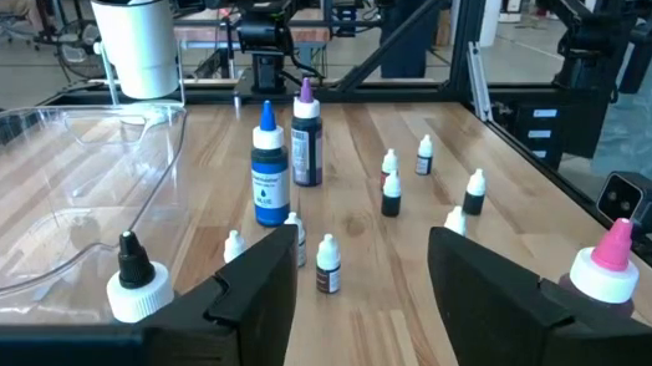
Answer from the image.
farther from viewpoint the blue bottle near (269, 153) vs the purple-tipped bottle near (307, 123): purple-tipped bottle
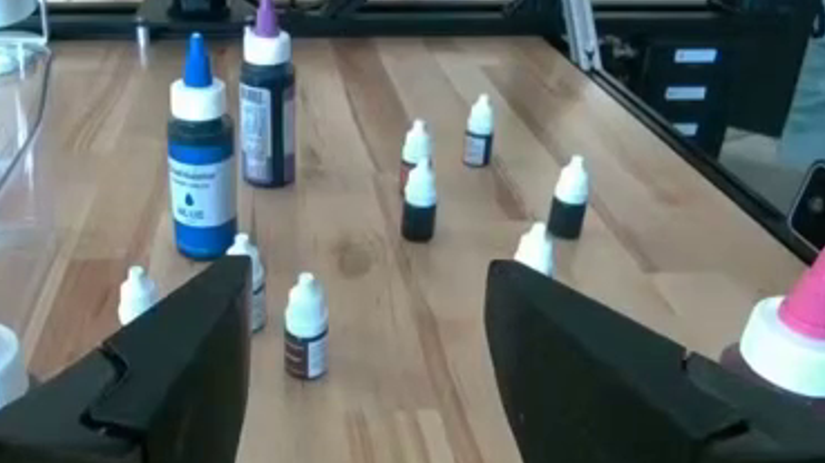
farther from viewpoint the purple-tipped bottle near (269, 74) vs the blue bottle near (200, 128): purple-tipped bottle
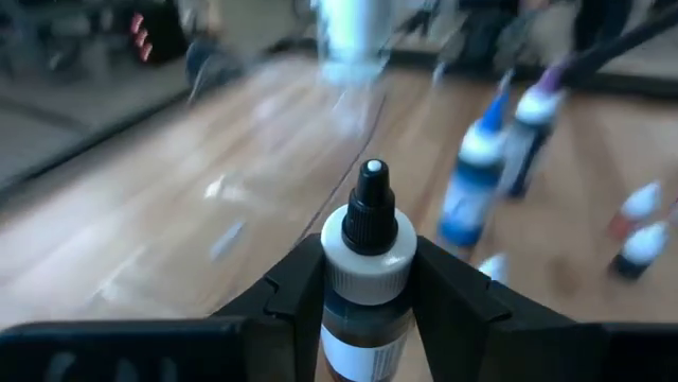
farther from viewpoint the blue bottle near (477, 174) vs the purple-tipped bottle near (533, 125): purple-tipped bottle
